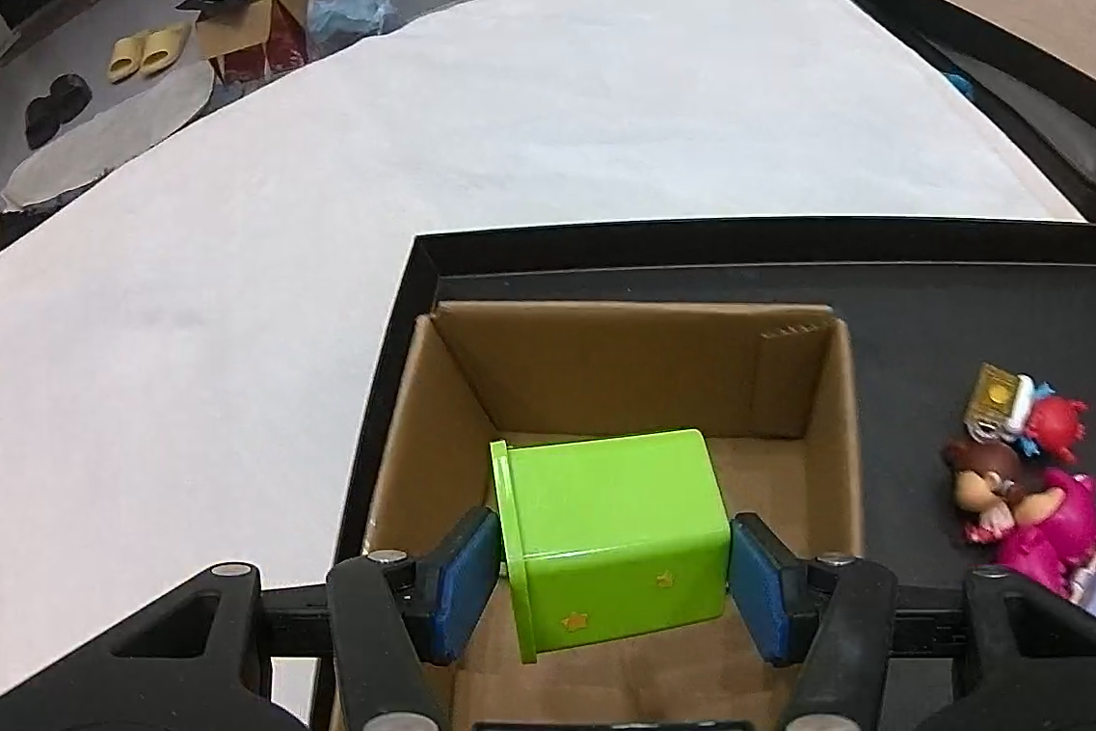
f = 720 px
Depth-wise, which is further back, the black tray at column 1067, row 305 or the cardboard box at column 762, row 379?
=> black tray
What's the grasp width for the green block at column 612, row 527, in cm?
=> 4.1
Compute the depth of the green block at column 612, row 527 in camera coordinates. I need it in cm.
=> 13.0
